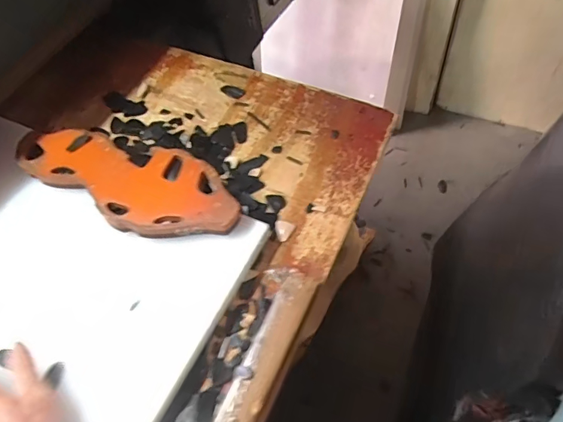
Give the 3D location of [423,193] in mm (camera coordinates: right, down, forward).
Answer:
(509, -61, 1591)

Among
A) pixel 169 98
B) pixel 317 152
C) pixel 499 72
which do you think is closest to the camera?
pixel 317 152

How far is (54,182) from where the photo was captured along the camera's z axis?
54.9cm

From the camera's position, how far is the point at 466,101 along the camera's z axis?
1.67 meters

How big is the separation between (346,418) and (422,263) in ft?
1.72

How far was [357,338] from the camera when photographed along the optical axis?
4.331 feet

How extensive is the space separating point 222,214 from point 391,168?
123.6 centimetres

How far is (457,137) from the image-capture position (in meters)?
1.66

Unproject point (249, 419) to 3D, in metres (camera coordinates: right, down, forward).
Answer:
(-0.030, 0.193, 0.412)

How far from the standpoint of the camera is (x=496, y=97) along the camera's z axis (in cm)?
160.6

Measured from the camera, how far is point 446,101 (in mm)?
1709

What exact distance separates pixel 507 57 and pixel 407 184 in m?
0.54

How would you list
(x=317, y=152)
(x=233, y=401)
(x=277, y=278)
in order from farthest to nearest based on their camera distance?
1. (x=317, y=152)
2. (x=277, y=278)
3. (x=233, y=401)

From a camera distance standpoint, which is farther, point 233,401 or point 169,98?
point 169,98

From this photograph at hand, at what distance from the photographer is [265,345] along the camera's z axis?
0.44m

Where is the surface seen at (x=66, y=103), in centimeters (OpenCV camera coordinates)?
(-31.6, -15.8, 66.2)

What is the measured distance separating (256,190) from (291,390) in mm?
874

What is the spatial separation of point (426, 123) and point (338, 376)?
1050mm

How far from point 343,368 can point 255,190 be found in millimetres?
883

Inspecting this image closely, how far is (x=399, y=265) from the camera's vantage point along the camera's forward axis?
4.687 feet

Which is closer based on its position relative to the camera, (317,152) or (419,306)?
(317,152)

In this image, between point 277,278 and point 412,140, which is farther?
point 412,140

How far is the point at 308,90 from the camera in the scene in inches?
25.34
